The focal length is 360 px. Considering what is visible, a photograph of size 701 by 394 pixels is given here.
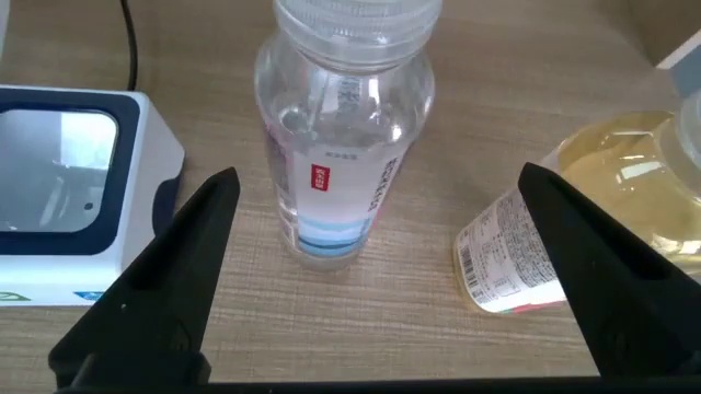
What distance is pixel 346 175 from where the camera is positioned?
0.400 ft

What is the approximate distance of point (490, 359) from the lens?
9.38 inches

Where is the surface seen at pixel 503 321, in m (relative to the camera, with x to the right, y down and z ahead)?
(0.109, 0.088, 0.250)

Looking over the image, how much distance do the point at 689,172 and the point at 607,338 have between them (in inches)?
2.91

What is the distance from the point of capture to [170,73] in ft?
0.97

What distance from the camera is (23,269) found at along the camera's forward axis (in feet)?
0.56

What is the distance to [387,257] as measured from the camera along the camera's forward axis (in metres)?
0.26

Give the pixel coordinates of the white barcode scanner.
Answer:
(66, 197)

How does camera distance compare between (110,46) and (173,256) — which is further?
(110,46)

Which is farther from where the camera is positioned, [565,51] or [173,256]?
[565,51]

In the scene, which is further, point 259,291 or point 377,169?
point 259,291

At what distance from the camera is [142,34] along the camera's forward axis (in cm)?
31.0

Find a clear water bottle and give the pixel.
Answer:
(340,142)

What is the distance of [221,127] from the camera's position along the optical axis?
282 millimetres

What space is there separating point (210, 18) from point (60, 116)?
173 millimetres

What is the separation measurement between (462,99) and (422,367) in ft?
0.75

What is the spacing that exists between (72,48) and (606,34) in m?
0.53

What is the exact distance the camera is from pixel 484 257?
21.1 centimetres

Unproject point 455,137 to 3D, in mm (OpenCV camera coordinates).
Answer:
(92, -51, 308)
